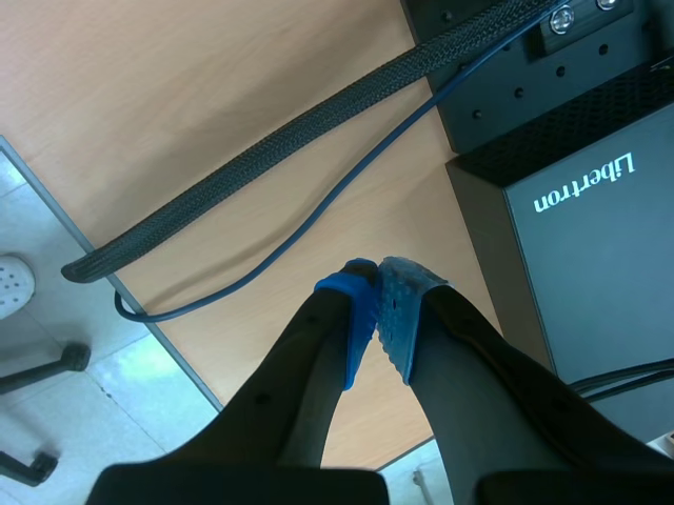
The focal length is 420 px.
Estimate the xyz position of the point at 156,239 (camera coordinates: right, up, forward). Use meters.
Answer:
(-0.109, 0.013, 0.245)

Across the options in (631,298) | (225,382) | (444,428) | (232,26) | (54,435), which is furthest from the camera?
(54,435)

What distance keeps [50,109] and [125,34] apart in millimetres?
62

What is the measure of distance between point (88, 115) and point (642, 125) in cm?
30.4

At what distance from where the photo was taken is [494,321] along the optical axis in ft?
1.12

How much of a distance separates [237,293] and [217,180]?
90mm

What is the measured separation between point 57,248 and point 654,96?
1.11 metres

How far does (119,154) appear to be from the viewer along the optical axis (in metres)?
0.25

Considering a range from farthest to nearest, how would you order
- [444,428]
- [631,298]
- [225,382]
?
[225,382]
[631,298]
[444,428]

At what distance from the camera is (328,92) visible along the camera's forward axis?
0.25 metres

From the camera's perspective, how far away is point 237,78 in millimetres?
243

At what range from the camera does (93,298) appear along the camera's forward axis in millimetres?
1020

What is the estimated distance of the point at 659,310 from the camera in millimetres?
265

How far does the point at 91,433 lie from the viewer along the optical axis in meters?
1.18

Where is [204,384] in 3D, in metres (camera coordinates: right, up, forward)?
(-0.106, -0.097, 0.322)

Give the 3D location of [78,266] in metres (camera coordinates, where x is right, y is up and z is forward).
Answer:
(-0.167, -0.004, 0.262)

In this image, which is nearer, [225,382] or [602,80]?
[602,80]

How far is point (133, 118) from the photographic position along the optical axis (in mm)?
242

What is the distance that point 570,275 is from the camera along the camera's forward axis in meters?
0.24

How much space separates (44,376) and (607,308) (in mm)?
1198

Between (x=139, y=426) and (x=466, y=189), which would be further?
(x=139, y=426)

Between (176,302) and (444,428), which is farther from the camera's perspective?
(176,302)

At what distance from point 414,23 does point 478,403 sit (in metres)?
0.24
